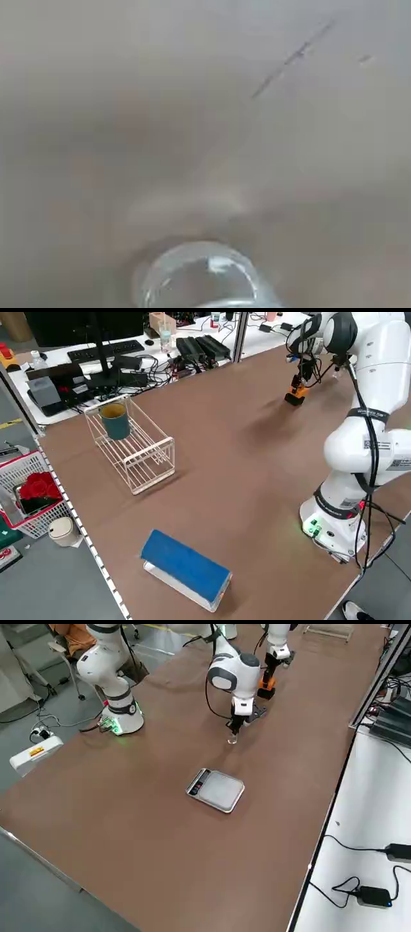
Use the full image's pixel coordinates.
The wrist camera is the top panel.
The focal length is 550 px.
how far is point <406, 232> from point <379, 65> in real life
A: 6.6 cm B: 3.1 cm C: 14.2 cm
A: 6.6 cm
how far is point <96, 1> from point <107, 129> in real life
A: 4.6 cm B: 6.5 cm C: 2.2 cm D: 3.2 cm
A: 4.6 cm
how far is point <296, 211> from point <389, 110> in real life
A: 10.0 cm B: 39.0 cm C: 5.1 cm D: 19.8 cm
C: 5.1 cm
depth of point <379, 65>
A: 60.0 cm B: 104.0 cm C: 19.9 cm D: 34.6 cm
C: 19.9 cm
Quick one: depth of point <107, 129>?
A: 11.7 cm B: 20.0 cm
B: 20.0 cm
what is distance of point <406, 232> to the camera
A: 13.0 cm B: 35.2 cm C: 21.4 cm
C: 21.4 cm
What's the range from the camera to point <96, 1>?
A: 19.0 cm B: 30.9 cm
A: 19.0 cm
